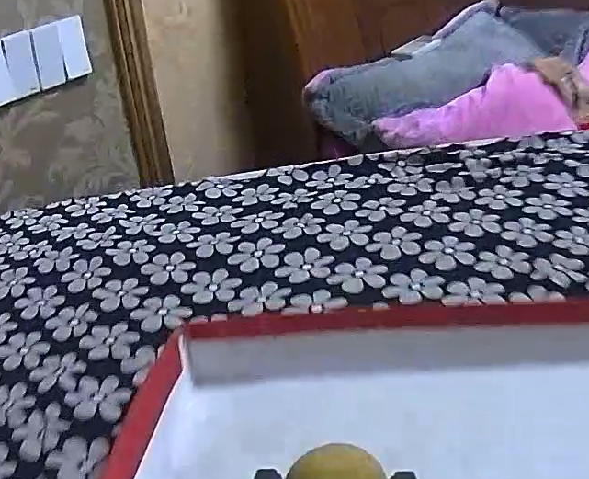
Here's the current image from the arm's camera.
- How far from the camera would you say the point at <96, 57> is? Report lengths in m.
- 0.977 m.
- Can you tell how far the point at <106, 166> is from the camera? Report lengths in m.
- 1.027 m.
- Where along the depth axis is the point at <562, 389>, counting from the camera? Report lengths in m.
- 0.301 m.
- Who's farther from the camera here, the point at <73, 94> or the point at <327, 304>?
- The point at <73, 94>.
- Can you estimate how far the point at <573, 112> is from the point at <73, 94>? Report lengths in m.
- 0.771 m.
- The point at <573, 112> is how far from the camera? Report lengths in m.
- 1.029 m.
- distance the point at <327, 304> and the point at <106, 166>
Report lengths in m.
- 0.714 m.
